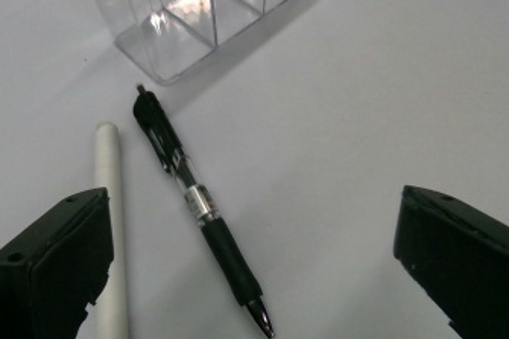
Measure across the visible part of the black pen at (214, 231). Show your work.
True size ≈ 13.8 cm
Edge pixels: (138, 94), (273, 336)
Apparent size = √((273 - 138)² + (336 - 94)²) = 277 px
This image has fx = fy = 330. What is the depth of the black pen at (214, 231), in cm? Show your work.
Distance from the camera = focal length × true size / apparent size = 330 × 13.8 / 277 = 16.4 cm
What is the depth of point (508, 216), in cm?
15.0
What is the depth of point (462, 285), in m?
0.07
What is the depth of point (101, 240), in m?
0.09
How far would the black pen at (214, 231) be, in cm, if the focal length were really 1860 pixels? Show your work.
Distance from the camera = focal length × true size / apparent size = 1860 × 13.8 / 277 = 92.7 cm
